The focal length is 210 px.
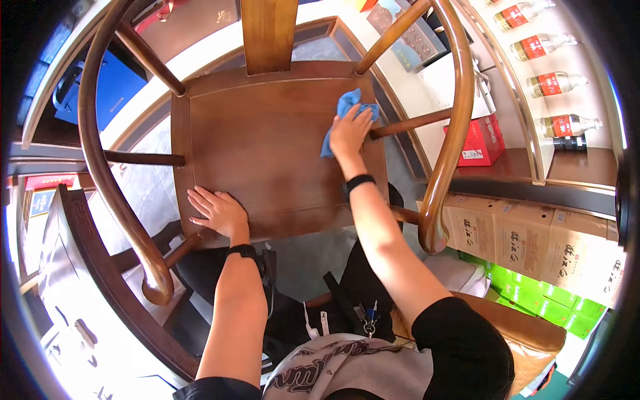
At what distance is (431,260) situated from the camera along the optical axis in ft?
3.341

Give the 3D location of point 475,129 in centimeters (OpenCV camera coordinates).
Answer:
(67.6, -30.7, 65.6)

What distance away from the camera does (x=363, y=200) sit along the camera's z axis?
1.219 feet

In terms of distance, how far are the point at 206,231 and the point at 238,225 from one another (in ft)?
0.347

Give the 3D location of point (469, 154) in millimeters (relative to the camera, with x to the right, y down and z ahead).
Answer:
(704, -216, 755)

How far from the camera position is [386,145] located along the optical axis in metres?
1.005

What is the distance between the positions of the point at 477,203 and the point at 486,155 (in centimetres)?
21.8

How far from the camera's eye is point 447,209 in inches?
32.98

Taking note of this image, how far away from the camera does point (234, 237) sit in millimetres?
403

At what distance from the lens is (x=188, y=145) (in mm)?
413

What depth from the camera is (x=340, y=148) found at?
0.430 m

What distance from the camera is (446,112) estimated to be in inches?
11.07

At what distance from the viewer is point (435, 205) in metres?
0.309

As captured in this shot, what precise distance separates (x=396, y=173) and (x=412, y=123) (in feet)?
2.274

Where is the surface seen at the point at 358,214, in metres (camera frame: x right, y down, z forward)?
(0.073, 0.025, 0.372)
